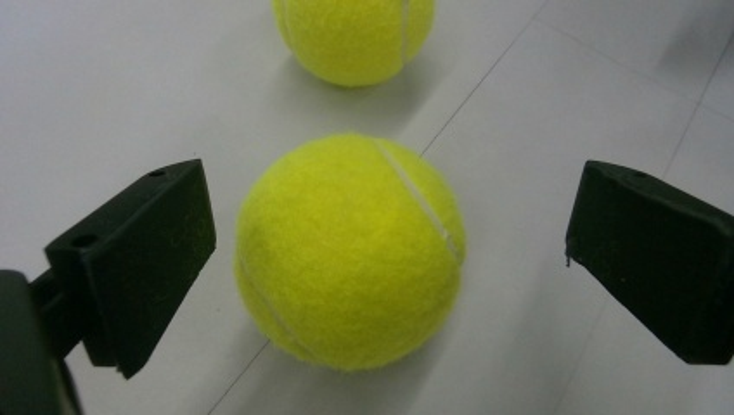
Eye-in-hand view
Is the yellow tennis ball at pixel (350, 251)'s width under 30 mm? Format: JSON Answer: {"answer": false}
